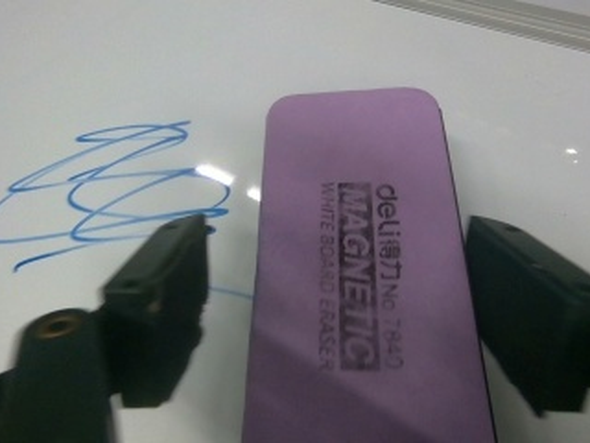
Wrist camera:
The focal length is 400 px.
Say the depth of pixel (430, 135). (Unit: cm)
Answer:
9 centimetres
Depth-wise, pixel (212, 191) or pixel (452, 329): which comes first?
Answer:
pixel (452, 329)
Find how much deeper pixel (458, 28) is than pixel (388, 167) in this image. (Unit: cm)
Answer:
7 centimetres
